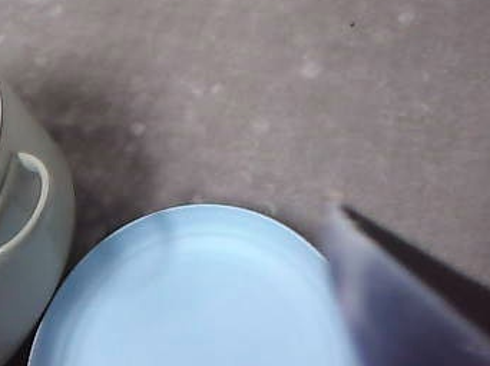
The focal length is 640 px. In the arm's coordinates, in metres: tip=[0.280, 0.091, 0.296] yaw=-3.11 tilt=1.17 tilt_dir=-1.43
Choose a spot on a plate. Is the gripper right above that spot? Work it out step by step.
Plate: pixel (189, 323)
Where the gripper would land: below the picture
Error right in the picture ≈ -0.046 m
Error up in the picture ≈ 0.108 m
Picture right, in the arm's axes = (cos(yaw), sin(yaw)) = (cos(-3.11), sin(-3.11)) = (-1.000, -0.032)
Picture up, in the arm's axes = (-sin(yaw), cos(yaw)) = (0.032, -1.000)
Move = error right * picture right + error up * picture up = -0.046 * (-1.000, -0.032) + 0.108 * (0.032, -1.000) = (0.049, -0.107) m
Target = tip + move = (0.280, 0.091) + (0.049, -0.107) = (0.329, -0.016) m
Length of the move = sqrt(0.049^2 + (-0.107)^2) = 0.118 m
Lined up (within 0.02 m)? 0.118 >= 0.02, so no
